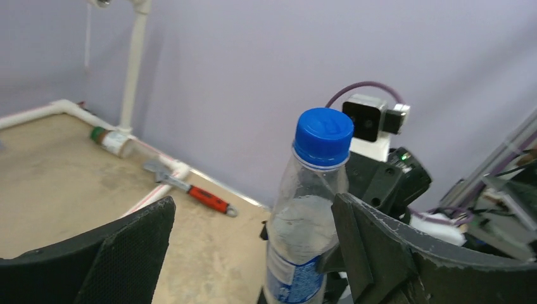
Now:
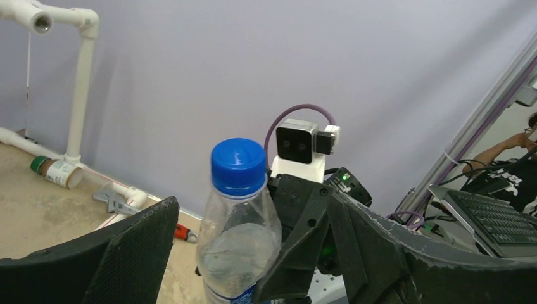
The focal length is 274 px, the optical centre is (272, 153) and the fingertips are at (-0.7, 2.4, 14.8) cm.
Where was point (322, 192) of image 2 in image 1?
[387, 172]
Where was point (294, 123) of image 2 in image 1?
[363, 99]
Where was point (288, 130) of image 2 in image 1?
[356, 105]
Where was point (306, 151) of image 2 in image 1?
[373, 128]
